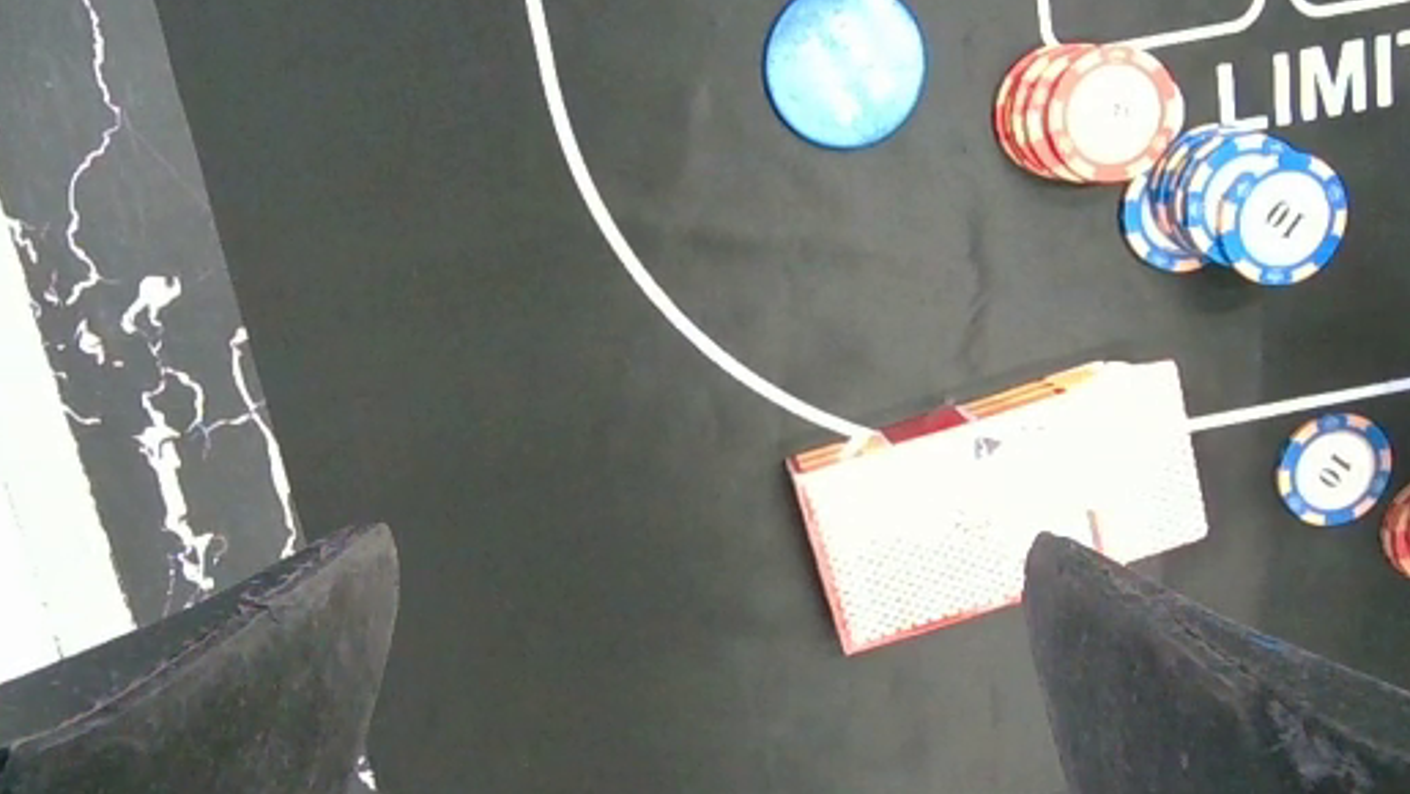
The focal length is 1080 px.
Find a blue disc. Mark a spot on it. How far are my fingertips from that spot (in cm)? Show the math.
Where the fingertips would meet: at (708, 556), depth ≈ 14.9 cm
Blue disc: at (841, 47), depth ≈ 32.3 cm
Forward = object depth − fingertip depth = 32.3 − 14.9 = 17.4 cm
Right of the fingertips ≈ 3.8 cm
Down from the fingertips ≈ -13.2 cm
Distance = √(forward² + right² + down²) = √(17.4² + 3.8² + (-13.2)²) = 22.2 cm
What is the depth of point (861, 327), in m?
0.348
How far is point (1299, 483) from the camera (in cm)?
36.8
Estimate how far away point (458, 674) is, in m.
0.367
